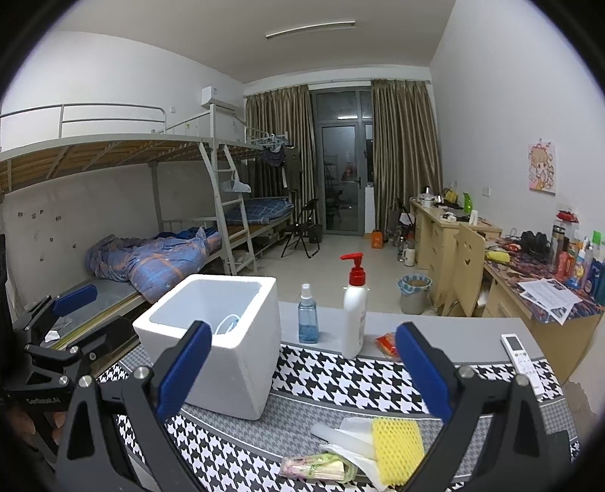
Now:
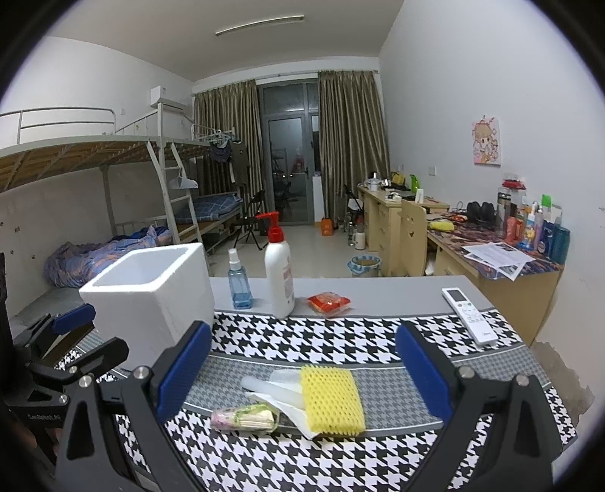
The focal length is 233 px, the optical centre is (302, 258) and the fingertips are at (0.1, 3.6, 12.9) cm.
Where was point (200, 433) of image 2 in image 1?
[266, 477]
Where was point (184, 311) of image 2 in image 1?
[258, 359]
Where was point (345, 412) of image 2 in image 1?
[413, 466]
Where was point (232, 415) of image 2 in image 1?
[307, 468]
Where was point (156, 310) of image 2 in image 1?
[233, 365]
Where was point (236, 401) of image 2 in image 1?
[304, 447]
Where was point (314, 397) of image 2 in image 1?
[386, 451]
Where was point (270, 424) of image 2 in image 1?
[342, 475]
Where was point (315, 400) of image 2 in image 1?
[387, 454]
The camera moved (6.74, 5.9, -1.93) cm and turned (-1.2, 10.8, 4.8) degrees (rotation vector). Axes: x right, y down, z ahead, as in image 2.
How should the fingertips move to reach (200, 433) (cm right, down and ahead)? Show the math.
In image 1: (266, 477)
Lens distortion: too large to triangulate
Depth by eye: about 20.5 cm
Right of the camera: about -12.6 cm
Down from the camera: about 21.6 cm
From the fingertips = (right, down, depth) - fingertips = (-12.6, 21.6, 20.5) - (0.1, 3.6, 12.9) = (-12.7, 18.0, 7.6) cm
Between the fingers? no
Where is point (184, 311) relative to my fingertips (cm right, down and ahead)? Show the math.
In image 1: (258, 359)
Lens distortion: large, but it mostly cancels out here
With the camera's turn undone = (258, 359) rotated by (1.2, -10.8, -4.8) degrees = (220, 364)
Parallax in y = 364 - 311 = 53 px
Pixels from centre = 364 - 258 = 106 px
Depth = (focal length * move down - pixels from centre * move ahead) / parallax = (233 * 5.9 - 106 * (-1.93)) / 53 = (1374.7 - (-204.58)) / 53 = 1579.28 / 53 = 29.8 cm
Right of the camera: about -17.1 cm
Down from the camera: about 7.6 cm
From the fingertips = (right, down, depth) - fingertips = (-17.1, 7.6, 29.8) - (0.1, 3.6, 12.9) = (-17.2, 4.0, 16.9) cm
Between the fingers? no
